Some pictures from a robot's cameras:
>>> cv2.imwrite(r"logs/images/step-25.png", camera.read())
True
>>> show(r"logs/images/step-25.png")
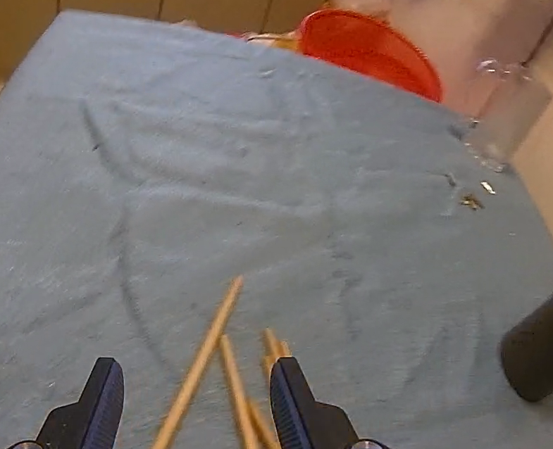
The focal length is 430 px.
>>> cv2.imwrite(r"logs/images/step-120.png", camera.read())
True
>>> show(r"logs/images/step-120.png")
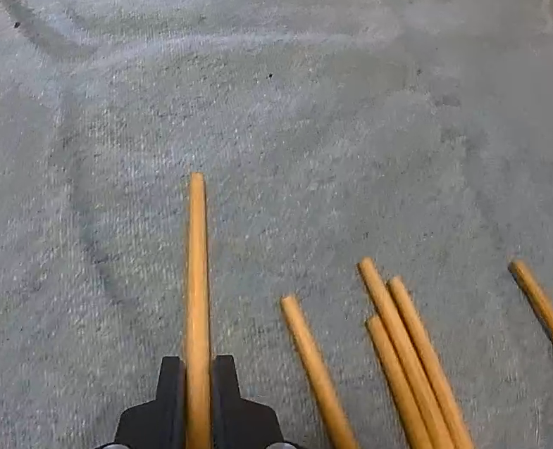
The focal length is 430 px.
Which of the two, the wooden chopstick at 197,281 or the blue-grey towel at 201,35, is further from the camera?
The blue-grey towel.

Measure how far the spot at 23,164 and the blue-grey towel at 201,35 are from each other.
3.9 inches.

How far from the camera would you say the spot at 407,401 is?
5.0 inches.

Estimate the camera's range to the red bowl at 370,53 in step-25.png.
40.3 inches.

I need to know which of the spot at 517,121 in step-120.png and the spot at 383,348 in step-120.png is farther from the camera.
The spot at 517,121 in step-120.png.

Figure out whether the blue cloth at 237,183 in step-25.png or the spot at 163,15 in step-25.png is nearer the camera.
The blue cloth at 237,183 in step-25.png.

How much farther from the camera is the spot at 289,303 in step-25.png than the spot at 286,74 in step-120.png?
4.5 inches.

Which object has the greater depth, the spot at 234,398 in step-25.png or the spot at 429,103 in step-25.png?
The spot at 429,103 in step-25.png.

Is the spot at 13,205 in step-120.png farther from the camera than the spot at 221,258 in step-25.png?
No.

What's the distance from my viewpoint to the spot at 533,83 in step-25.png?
19.8 inches.

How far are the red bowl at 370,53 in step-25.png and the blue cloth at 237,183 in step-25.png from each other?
32.5 inches.

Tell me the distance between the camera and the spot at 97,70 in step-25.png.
16.0 inches.

